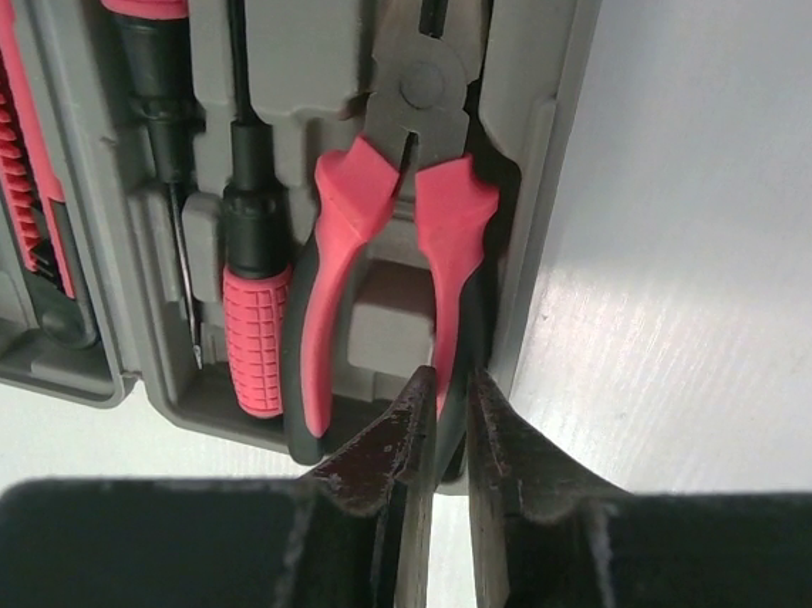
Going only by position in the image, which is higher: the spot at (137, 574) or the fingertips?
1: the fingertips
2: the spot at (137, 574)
1
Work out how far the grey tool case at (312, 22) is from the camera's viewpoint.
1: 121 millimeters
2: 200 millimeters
1
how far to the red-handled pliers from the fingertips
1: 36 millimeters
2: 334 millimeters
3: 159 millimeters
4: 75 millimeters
4
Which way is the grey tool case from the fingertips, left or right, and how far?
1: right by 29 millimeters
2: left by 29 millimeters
2
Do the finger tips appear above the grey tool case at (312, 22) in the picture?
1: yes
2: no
2
